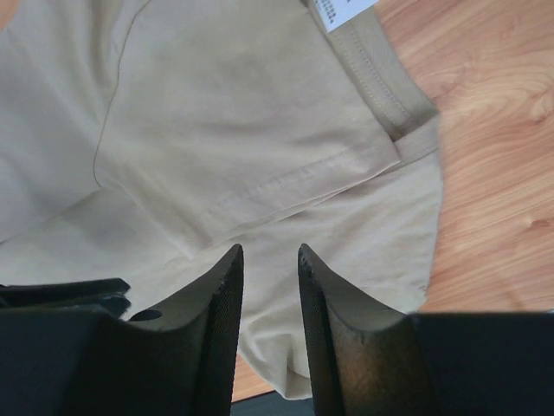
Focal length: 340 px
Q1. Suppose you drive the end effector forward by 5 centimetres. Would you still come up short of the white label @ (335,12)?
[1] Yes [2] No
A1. 1

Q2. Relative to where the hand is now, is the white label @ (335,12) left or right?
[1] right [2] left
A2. 1

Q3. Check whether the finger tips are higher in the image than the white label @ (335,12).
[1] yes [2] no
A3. 2

